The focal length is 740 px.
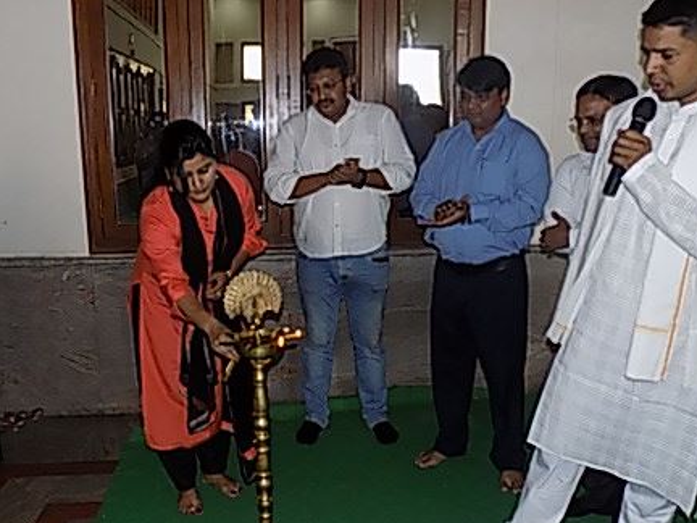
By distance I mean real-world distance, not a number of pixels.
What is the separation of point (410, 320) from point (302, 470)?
3.71 feet

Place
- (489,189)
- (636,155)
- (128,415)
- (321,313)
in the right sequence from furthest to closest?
(128,415) → (321,313) → (489,189) → (636,155)

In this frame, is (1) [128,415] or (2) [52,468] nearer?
(2) [52,468]

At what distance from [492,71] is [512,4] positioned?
51.6 inches

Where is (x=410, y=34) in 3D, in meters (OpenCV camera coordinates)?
(0.30, -1.10, 3.66)

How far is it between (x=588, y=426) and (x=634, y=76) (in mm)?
2485

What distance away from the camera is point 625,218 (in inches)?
71.6

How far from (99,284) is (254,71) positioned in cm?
128

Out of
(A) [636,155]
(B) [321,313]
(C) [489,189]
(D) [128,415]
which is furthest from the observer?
(D) [128,415]

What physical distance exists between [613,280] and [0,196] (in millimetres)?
2866

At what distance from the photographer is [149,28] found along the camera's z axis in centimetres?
350

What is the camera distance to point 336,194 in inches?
118

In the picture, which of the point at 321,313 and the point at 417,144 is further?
the point at 417,144

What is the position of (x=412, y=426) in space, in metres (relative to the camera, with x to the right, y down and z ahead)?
(0.29, 0.76, 3.41)

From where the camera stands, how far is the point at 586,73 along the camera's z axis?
3.77m

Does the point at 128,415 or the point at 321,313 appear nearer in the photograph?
the point at 321,313

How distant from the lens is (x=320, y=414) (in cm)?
324

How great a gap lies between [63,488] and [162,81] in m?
1.90

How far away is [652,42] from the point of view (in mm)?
1708

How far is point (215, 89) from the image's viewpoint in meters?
3.57

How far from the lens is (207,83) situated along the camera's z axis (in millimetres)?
3549

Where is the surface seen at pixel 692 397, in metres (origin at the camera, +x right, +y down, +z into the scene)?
(0.82, 0.33, 1.80)

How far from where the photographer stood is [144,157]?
3.58 m
